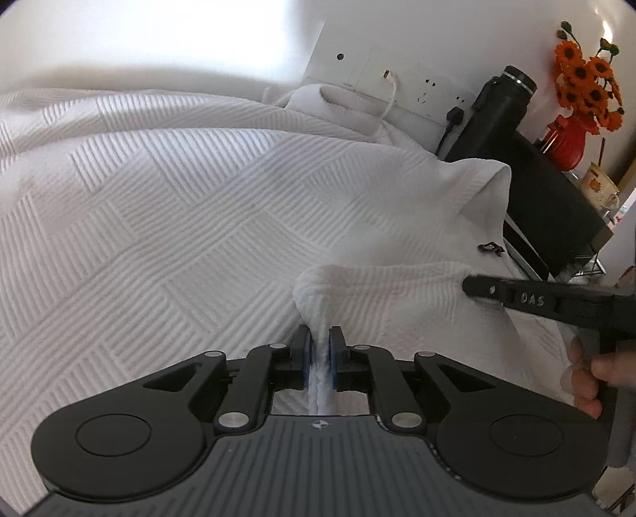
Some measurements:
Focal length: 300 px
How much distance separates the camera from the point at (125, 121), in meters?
0.237 meters

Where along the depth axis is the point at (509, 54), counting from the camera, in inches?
15.7 inches

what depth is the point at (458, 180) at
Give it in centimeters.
34.0 centimeters

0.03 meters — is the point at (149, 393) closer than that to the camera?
No

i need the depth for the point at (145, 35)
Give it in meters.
0.251 meters

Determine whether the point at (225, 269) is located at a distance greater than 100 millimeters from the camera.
Yes

